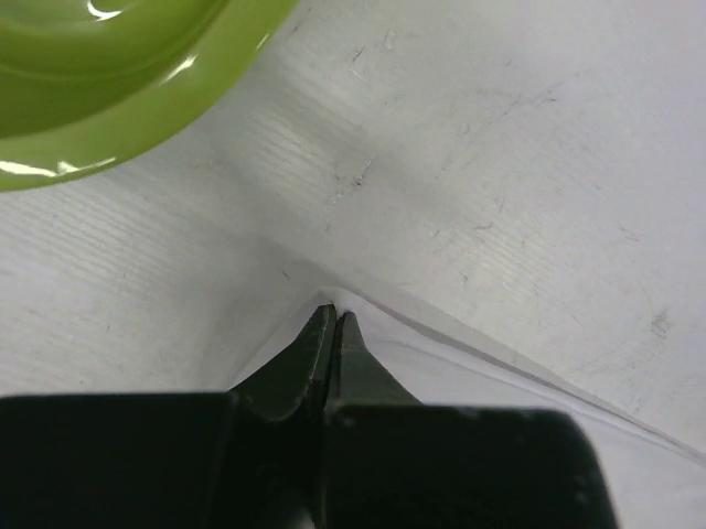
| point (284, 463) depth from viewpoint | 5 centimeters |
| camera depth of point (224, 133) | 15 centimeters |
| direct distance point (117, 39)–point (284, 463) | 14 centimeters |
